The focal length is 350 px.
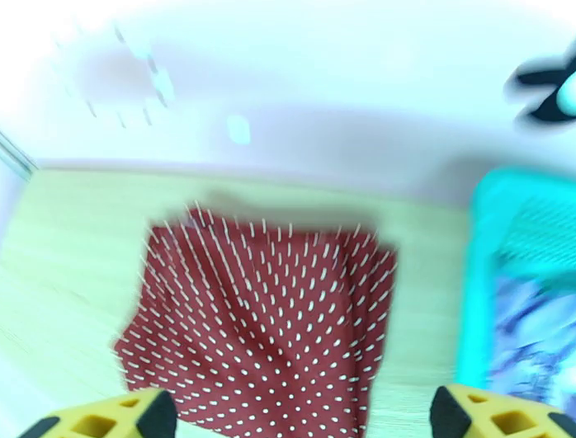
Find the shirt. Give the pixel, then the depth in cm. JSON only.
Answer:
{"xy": [559, 350], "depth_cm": 22.2}

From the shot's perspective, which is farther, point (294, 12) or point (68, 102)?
point (68, 102)

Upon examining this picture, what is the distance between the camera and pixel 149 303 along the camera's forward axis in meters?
0.309

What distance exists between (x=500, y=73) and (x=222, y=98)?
8.96 inches

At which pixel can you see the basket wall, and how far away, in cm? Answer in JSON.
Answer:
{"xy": [486, 266], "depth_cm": 19.6}

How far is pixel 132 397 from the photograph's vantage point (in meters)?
0.078

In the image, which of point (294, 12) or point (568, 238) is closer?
point (294, 12)

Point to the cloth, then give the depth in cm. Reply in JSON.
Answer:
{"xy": [260, 333], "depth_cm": 27.6}

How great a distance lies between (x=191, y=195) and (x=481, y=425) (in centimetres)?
37.6

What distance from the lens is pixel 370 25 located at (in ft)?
0.629

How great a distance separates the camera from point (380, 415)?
255 millimetres

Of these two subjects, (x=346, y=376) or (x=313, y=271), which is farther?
(x=313, y=271)

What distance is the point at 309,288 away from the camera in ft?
0.897

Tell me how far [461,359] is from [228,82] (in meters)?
0.269

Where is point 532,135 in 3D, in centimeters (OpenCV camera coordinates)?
(19.3, -7.0, 21.6)

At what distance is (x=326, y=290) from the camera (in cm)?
26.9

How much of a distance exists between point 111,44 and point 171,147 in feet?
0.505

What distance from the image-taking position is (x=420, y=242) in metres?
0.318

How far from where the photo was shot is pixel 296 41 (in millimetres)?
220

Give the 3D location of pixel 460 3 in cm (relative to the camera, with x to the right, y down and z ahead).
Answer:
(10.0, -13.0, 15.3)
